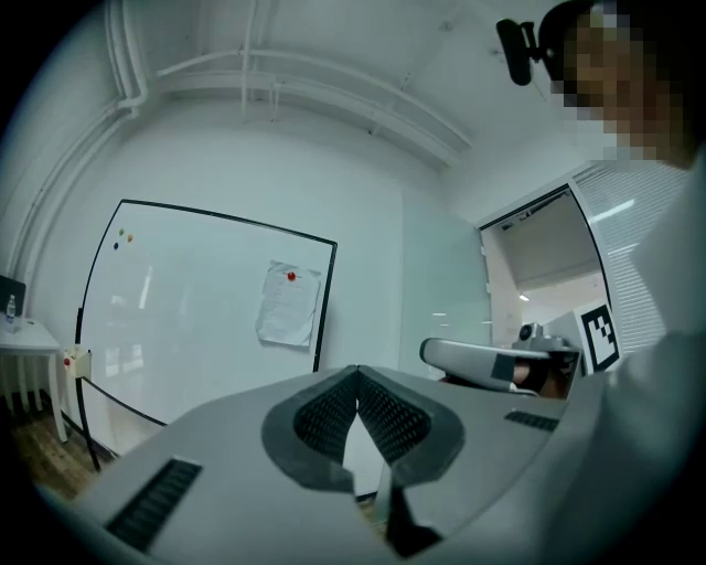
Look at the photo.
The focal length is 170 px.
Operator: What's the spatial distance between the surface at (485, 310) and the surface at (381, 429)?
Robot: approx 1432 millimetres
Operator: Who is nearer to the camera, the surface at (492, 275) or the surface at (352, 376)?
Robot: the surface at (352, 376)
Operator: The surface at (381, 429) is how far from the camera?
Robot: Maybe 76 millimetres.
